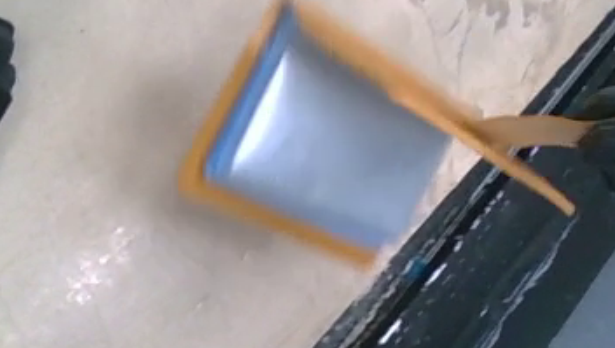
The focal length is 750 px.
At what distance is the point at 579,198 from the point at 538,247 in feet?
0.174

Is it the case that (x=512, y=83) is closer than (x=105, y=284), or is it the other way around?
(x=105, y=284)

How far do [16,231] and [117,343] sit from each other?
0.208ft

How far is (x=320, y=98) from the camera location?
256mm

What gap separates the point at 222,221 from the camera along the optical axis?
1.154 ft

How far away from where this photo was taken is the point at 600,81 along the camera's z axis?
0.518 meters

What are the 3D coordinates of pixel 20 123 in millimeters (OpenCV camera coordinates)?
(-110, -18, 300)

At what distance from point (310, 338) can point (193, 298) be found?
72 millimetres

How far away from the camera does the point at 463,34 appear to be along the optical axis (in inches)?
17.50

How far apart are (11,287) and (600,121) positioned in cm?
22.4

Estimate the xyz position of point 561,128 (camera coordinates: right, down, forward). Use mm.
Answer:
(70, -12, 205)

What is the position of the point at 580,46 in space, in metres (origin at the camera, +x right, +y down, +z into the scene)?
(0.186, -0.086, 0.512)

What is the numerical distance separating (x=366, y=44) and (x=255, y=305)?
14.7cm

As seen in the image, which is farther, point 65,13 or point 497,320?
point 497,320

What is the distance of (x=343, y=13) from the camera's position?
39.2cm

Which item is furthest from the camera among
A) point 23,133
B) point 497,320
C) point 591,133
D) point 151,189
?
point 497,320

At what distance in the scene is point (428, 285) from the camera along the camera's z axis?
42.7cm

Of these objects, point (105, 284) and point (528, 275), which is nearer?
point (105, 284)

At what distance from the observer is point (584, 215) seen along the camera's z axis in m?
0.506

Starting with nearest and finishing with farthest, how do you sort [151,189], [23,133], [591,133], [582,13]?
[591,133]
[23,133]
[151,189]
[582,13]

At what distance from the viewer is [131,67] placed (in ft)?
1.071

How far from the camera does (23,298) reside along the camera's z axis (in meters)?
0.299
